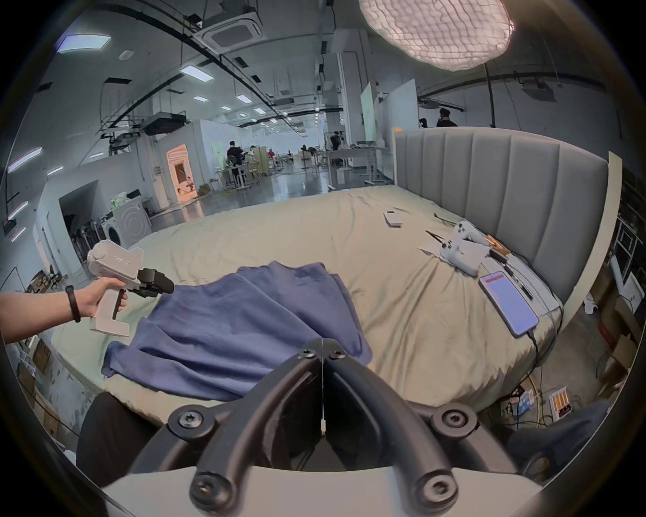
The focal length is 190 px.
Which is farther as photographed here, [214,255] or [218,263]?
[214,255]

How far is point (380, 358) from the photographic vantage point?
0.790ft

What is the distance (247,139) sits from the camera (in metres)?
6.004

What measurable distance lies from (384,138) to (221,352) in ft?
14.113

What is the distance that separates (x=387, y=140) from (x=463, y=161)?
348.7cm

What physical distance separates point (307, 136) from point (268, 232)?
7060mm

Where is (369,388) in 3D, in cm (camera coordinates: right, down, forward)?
(1.8, 5.0, 6.1)

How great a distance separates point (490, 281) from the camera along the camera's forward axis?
0.312m

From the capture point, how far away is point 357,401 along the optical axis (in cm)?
5.9

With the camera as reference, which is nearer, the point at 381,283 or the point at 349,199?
the point at 381,283

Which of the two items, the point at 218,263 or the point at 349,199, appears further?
the point at 349,199

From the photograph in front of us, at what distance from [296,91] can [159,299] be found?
8208 millimetres

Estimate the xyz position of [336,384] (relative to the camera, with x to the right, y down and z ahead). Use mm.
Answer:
(6, 56, 74)

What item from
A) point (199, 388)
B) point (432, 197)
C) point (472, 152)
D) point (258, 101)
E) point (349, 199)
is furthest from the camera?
point (258, 101)

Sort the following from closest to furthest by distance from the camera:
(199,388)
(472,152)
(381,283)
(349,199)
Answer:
(199,388)
(381,283)
(472,152)
(349,199)

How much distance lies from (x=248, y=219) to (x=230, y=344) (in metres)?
0.721

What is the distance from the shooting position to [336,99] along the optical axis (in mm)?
5460

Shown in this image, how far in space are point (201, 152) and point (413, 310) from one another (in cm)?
785.2

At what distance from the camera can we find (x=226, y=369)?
21.9 centimetres

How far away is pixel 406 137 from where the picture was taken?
82.8cm

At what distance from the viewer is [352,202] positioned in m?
0.888

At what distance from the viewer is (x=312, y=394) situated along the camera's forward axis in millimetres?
76

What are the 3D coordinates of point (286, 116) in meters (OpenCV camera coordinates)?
(-1.379, -5.266, 5.757)
